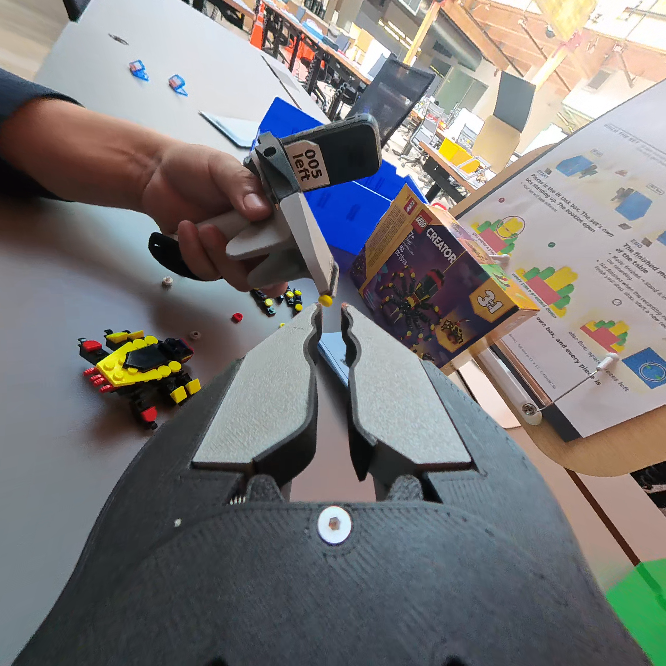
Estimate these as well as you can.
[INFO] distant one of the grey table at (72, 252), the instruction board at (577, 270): instruction board
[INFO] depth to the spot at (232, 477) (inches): 2.4
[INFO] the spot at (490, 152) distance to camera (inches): 72.0
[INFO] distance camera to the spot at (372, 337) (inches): 4.2
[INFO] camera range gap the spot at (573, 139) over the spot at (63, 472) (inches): 7.2
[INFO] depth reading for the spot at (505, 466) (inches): 2.5
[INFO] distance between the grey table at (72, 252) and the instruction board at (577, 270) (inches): 18.9
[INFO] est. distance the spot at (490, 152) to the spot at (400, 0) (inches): 224.9
